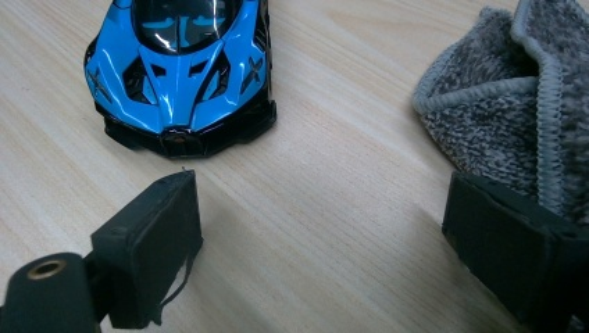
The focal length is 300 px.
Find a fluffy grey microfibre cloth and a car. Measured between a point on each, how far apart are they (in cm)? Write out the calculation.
Fluffy grey microfibre cloth: pixel (502, 95), depth ≈ 10.3 cm
Car: pixel (178, 57), depth ≈ 11.0 cm
Difference in the image plane ≈ 11.5 cm
Depth difference = 11.0 − 10.3 = 0.7 cm
Straight-line distance = √(difference in the image plane² + depth difference²) = √(11.5² + 0.7²) = 11.5 cm
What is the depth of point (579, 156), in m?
0.082
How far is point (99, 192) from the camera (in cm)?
11.0
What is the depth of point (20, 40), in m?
0.150
